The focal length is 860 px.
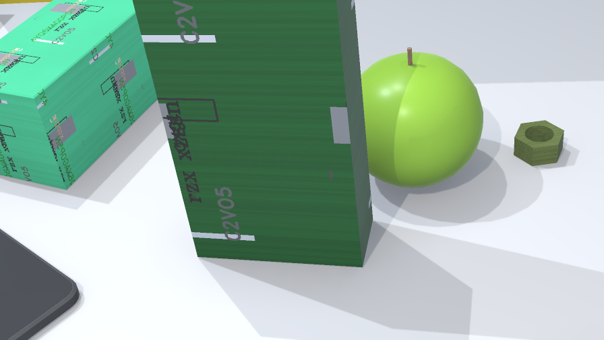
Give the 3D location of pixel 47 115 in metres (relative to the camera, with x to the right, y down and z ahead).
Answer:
(-0.152, -0.032, 0.515)

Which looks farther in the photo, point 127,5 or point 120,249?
point 127,5

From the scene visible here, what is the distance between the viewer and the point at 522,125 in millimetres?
520

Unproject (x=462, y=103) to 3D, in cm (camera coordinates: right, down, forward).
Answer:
(8.6, -3.6, 46.6)

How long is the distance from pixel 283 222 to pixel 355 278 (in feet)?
0.158

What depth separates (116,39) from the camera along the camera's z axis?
0.563 meters

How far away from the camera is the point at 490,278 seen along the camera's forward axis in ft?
1.450

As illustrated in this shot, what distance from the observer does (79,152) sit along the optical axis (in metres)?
0.548

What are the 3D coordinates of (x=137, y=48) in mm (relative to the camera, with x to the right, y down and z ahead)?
(-112, -82, 585)

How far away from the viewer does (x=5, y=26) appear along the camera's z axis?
0.743 m

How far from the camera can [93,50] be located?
54.3 centimetres

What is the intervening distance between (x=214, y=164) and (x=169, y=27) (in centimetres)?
7.8

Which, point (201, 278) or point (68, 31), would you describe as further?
point (68, 31)

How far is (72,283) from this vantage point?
46.3 cm

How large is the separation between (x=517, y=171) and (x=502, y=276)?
0.089 meters

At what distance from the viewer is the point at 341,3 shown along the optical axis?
375mm

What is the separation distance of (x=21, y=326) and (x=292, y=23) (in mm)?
210

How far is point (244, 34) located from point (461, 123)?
0.142m

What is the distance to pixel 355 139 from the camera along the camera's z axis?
422 millimetres

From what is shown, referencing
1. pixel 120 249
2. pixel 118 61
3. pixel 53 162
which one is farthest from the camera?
pixel 118 61

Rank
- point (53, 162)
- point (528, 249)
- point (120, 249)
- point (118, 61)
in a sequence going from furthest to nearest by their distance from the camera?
point (118, 61) > point (53, 162) > point (120, 249) > point (528, 249)

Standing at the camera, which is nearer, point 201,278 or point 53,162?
point 201,278

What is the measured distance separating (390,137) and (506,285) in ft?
0.320
